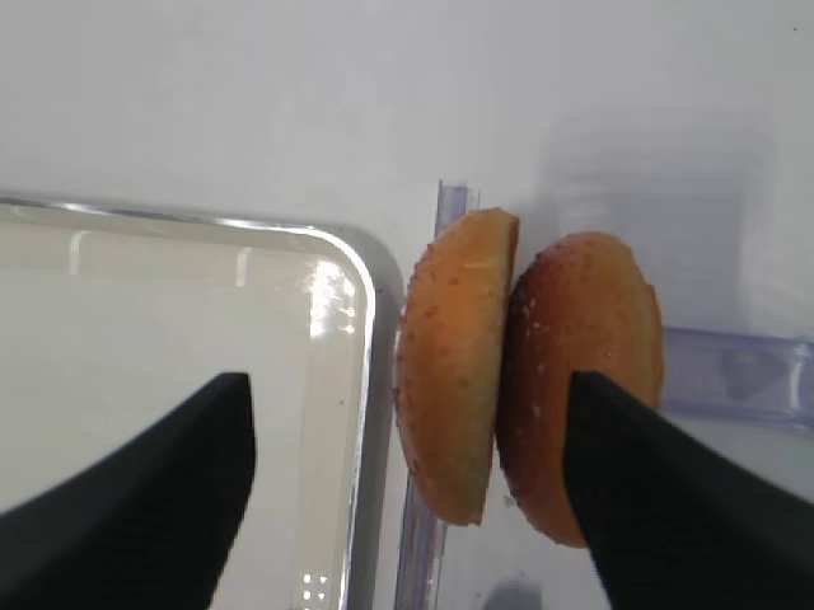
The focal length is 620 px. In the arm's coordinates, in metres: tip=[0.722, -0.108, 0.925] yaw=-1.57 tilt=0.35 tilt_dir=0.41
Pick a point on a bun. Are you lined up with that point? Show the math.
Bun: pixel (450, 333)
Where the gripper would land: (424, 382)
Error right in the picture ≈ 0.006 m
Error up in the picture ≈ 0.012 m
Picture right, in the arm's axes = (cos(yaw), sin(yaw)) = (cos(-1.57), sin(-1.57)) = (0.001, -1.000)
Picture up, in the arm's axes = (-sin(yaw), cos(yaw)) = (1.000, 0.001)
Move = error right * picture right + error up * picture up = 0.006 * (0.001, -1.000) + 0.012 * (1.000, 0.001) = (0.012, -0.006) m
New position = tip + move = (0.722, -0.108) + (0.012, -0.006) = (0.734, -0.114) m
Length of the move = sqrt(0.012^2 + (-0.006)^2) = 0.013 m
Lined up (within 0.02 m)? 0.013 < 0.02, so yes
